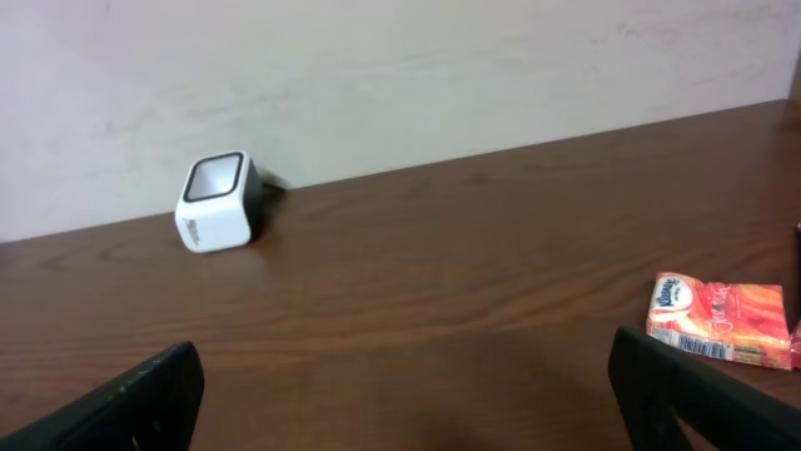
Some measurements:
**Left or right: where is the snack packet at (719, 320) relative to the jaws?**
Looks like right.

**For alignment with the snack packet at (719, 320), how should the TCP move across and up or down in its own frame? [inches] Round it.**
Go 8 inches right and 4 inches down.

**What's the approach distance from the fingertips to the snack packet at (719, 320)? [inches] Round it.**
Close to 5 inches.

